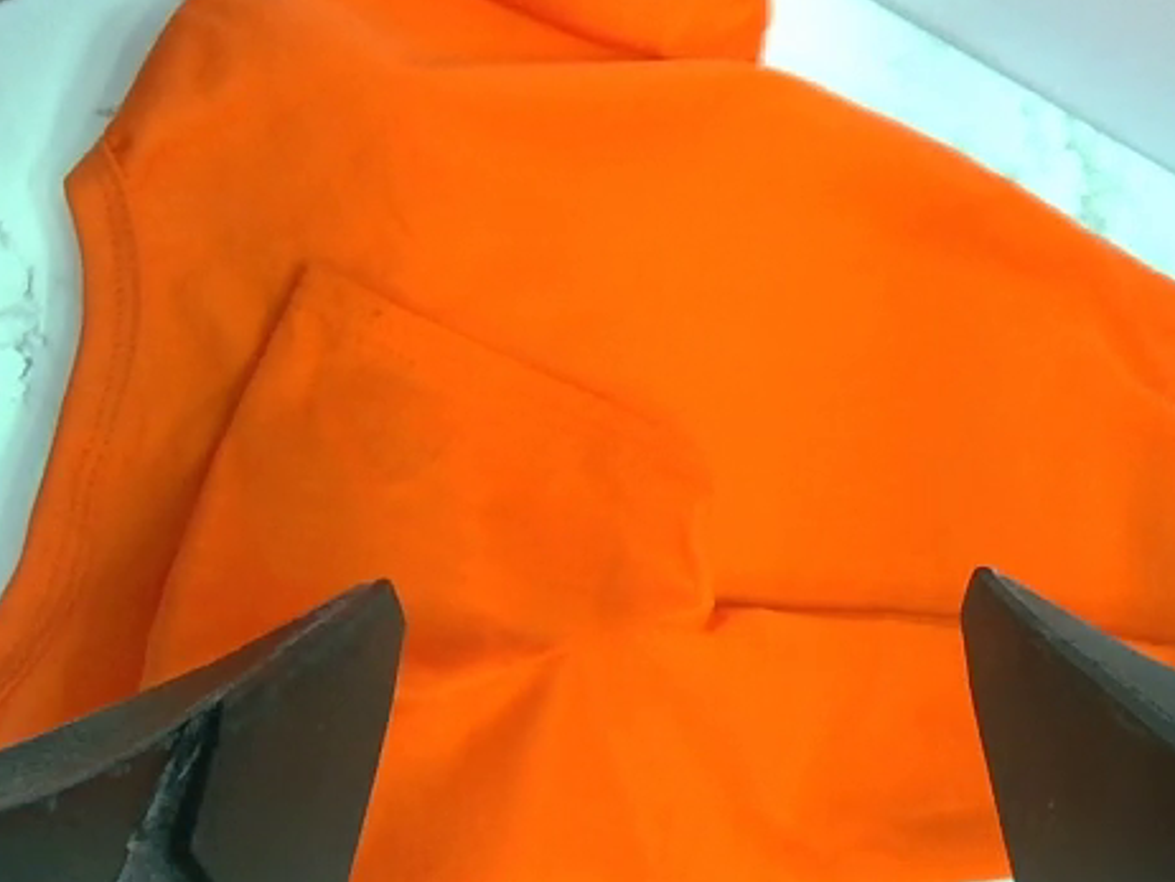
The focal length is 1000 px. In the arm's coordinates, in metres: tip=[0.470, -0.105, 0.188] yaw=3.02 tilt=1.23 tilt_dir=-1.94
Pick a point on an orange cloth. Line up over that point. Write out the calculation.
Orange cloth: at (507, 301)
Going straight down, the gripper lands at: (360, 677)
Error right in the image ≈ 0.035 m
Error up in the image ≈ 0.123 m
Image right, in the arm's axes = (cos(yaw), sin(yaw)) = (cos(3.02), sin(3.02)) = (-0.993, 0.121)
Image up, in the arm's axes = (-sin(yaw), cos(yaw)) = (-0.121, -0.993)
Move = error right × image right + error up × image up = 0.035 × (-0.993, 0.121) + 0.123 × (-0.121, -0.993) = (-0.050, -0.118) m
Target = tip + move = (0.470, -0.105) + (-0.050, -0.118) = (0.420, -0.223) m
Distance to move = √((-0.050)² + (-0.118)²) = 0.128 m
Already lined up (within 0.02 m)? 0.128 ≥ 0.02, so no
